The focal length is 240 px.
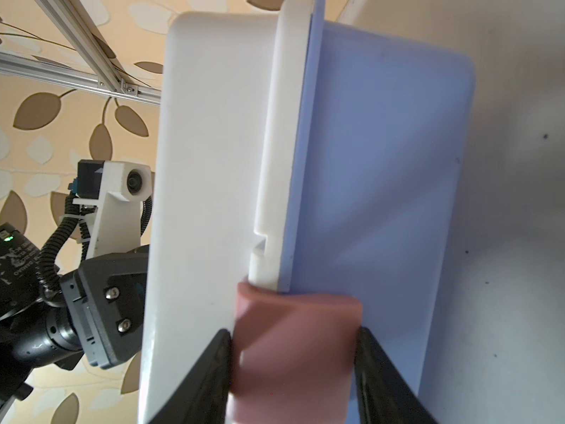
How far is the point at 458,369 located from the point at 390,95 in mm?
134

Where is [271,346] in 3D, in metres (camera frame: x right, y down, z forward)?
(-0.004, 0.044, 0.085)

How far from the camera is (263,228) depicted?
8.7 centimetres

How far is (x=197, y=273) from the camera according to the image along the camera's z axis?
0.099m

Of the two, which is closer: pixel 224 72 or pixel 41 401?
pixel 224 72

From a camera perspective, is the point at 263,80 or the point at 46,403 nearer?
the point at 263,80

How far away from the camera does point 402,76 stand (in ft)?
0.273

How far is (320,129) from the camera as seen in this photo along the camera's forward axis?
84 mm

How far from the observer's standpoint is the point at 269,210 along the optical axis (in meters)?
0.086

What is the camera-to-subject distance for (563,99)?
3.54 inches

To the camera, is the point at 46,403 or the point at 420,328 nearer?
the point at 420,328

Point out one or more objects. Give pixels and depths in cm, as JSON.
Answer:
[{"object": "pinkish latch", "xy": [294, 352], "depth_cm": 8.5}]

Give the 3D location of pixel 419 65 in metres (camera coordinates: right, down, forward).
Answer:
(0.050, -0.050, 0.083)

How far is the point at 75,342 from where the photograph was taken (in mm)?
211

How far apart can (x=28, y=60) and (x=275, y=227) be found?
86.7 cm

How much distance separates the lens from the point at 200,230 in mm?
97

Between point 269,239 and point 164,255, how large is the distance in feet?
0.149

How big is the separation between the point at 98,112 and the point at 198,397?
0.812 m
